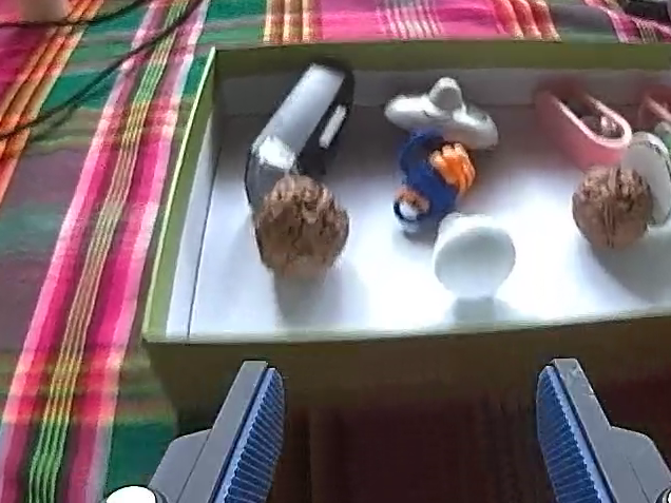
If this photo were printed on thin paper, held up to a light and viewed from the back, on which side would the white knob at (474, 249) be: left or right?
left
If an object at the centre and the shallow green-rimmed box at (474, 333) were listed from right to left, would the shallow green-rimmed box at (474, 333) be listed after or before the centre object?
before
